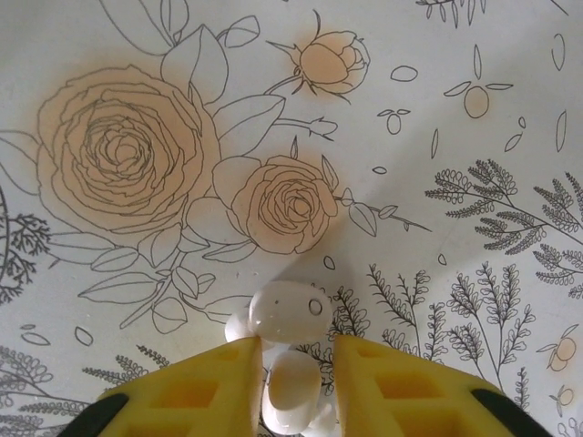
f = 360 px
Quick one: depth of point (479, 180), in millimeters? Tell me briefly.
Maybe 110 millimetres.
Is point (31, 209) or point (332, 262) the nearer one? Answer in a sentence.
That would be point (31, 209).
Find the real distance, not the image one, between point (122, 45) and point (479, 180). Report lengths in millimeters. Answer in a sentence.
I'd say 105 millimetres.
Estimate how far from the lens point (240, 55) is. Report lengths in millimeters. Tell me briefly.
Estimated at 87 millimetres.
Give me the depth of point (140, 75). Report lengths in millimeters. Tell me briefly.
Estimated at 82 millimetres.
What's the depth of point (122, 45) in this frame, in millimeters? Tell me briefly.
80 millimetres, roughly.
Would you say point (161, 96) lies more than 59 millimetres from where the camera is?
Yes.
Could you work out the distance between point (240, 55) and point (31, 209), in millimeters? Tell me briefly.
Estimated: 61 millimetres.
